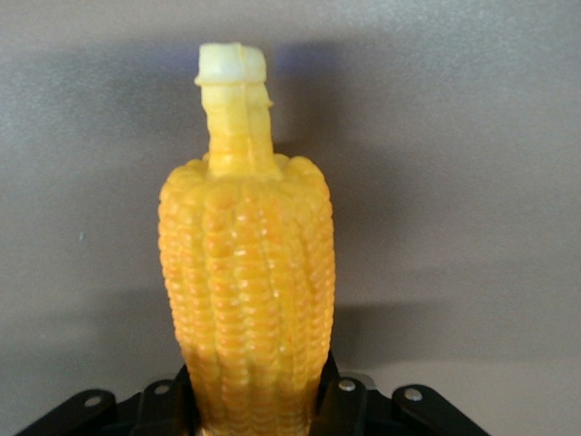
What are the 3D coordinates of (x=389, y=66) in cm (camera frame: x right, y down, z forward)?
(3.0, -4.6, 11.2)

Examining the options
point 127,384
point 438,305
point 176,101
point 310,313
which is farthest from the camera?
point 127,384

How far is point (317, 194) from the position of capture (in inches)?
3.95

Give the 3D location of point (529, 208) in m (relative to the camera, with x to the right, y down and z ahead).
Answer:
(0.082, -0.003, 0.125)

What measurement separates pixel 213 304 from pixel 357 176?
0.065 meters

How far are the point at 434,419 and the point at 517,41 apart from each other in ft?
0.357

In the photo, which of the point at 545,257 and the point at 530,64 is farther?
the point at 545,257

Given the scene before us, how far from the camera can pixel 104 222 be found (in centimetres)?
14.4

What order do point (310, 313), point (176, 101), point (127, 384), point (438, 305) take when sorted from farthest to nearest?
point (127, 384) → point (438, 305) → point (176, 101) → point (310, 313)

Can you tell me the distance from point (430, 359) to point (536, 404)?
0.170 feet

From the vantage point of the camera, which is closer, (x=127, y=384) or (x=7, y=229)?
(x=7, y=229)

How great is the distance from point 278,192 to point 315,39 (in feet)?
0.169

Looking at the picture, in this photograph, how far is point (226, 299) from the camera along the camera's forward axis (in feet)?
0.306

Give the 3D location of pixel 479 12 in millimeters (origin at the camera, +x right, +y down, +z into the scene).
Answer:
(54, -59, 104)

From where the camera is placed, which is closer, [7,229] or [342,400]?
[342,400]

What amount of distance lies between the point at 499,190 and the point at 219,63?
0.323 ft

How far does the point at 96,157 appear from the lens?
0.133 metres

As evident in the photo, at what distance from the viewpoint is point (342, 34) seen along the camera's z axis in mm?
110

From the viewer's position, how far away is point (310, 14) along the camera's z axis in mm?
108

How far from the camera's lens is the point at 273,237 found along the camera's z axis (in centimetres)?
9.1

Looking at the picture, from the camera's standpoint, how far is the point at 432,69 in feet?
0.364

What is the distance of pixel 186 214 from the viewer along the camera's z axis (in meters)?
0.093

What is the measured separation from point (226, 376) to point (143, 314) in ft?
0.244
